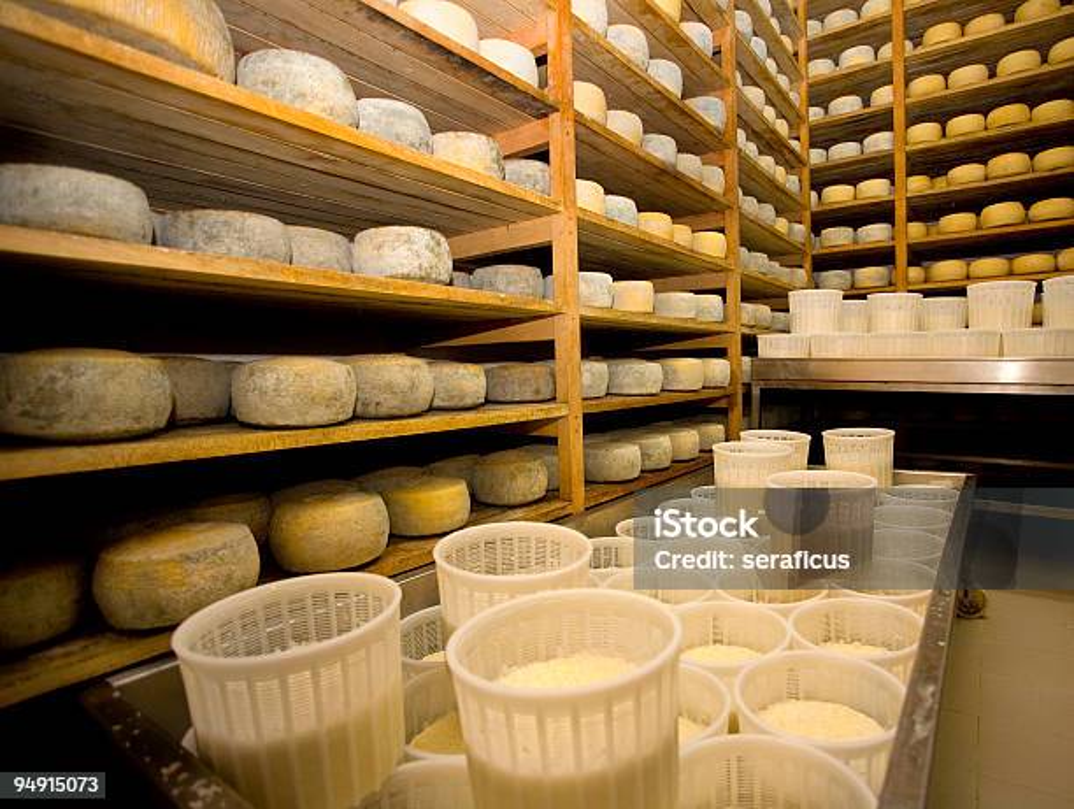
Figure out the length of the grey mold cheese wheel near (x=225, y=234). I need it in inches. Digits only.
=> 6.5
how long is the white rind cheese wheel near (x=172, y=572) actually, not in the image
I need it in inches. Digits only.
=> 7.3
